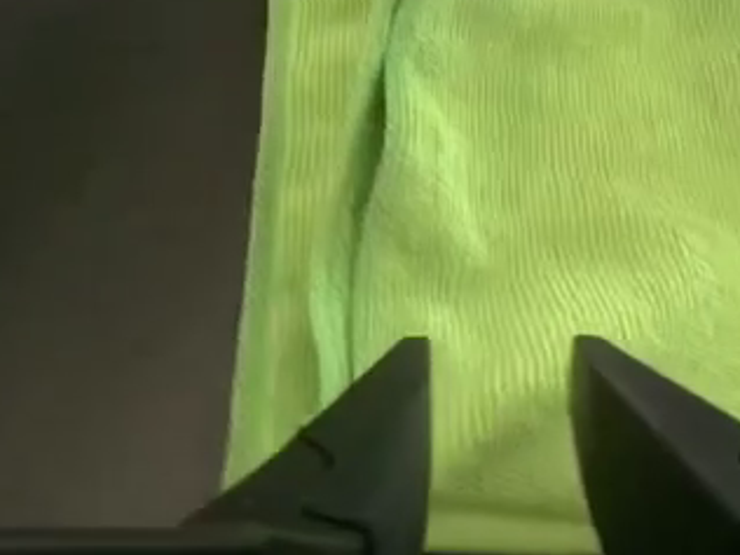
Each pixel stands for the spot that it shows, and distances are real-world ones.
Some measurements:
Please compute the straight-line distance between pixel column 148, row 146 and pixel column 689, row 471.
About 15 centimeters.
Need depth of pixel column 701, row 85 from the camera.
About 20 centimeters.
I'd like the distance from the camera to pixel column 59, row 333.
About 16 centimeters.
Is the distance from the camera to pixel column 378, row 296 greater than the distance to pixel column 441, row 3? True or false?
False.
